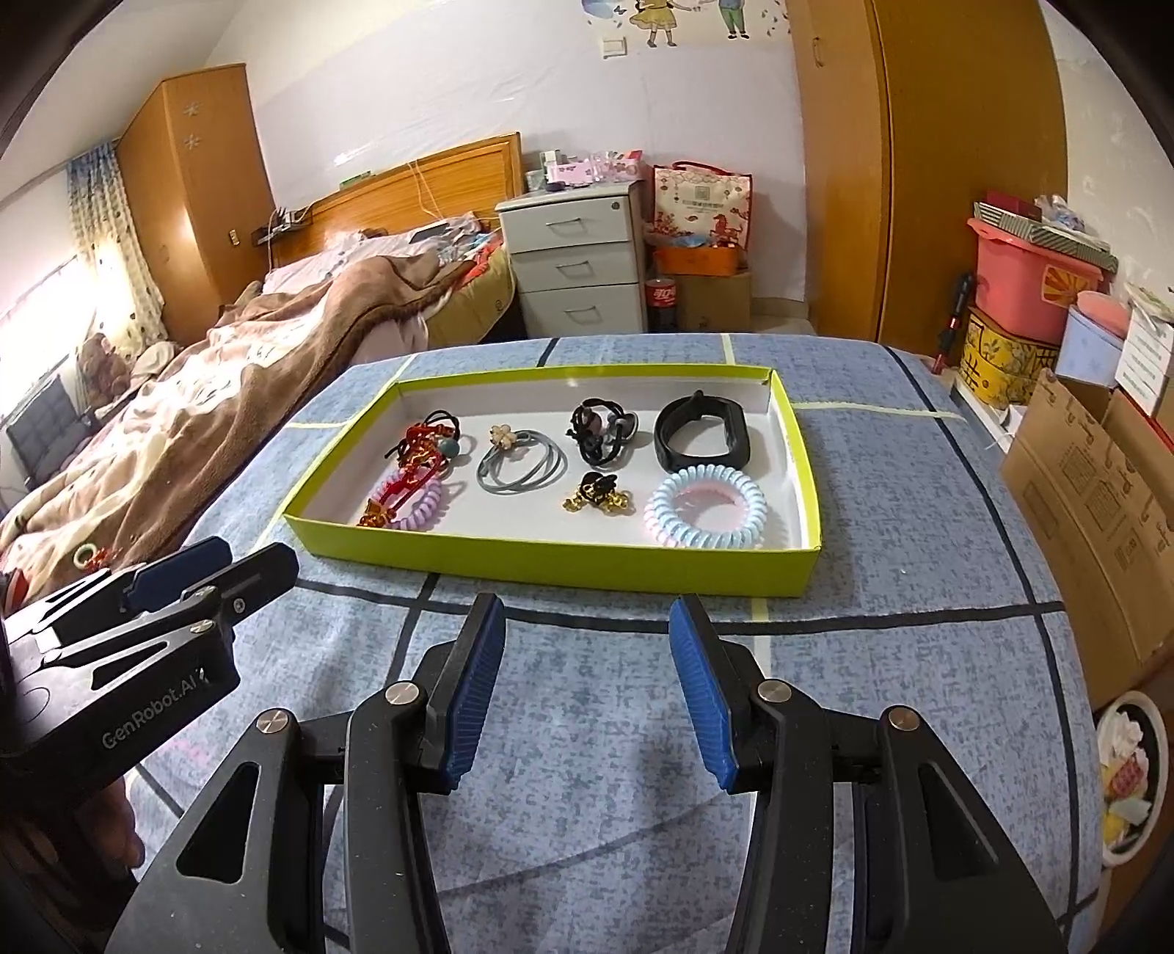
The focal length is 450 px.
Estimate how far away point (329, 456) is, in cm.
25.9
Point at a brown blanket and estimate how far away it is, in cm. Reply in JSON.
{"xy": [218, 415], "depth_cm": 60.5}
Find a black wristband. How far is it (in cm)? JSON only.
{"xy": [698, 405], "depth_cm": 27.1}
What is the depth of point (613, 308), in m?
1.31
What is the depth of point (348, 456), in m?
0.28
